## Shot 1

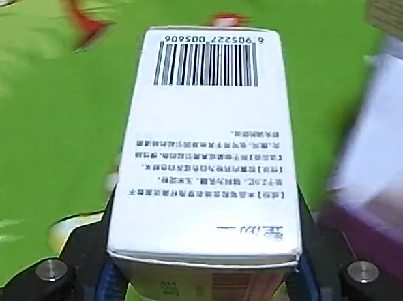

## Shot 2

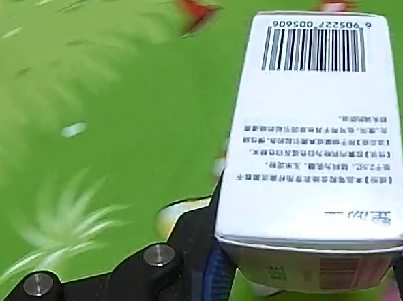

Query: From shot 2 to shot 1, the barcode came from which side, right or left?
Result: Right
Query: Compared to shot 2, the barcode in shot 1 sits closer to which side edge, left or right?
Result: Left
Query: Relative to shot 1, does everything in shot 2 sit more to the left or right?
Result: Right
